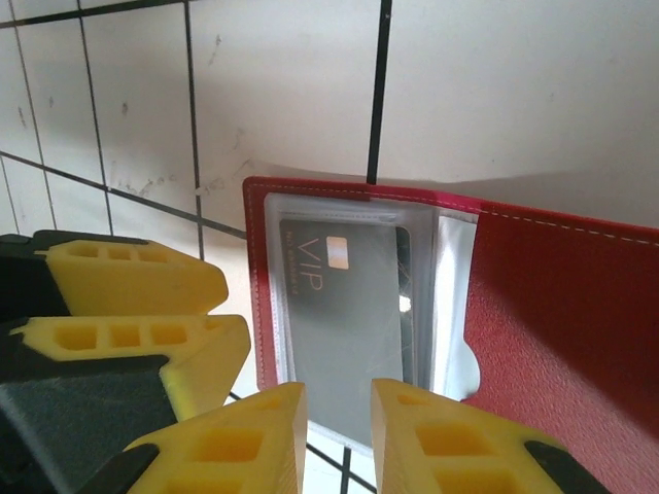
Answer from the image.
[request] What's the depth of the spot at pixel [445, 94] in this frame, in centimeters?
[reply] About 11.8 cm.
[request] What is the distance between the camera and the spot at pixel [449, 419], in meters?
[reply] About 0.070 m.
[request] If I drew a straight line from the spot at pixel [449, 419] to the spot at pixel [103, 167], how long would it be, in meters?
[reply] It comes to 0.263 m.
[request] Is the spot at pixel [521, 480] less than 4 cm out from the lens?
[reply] nope
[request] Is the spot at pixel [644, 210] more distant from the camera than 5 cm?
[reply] yep
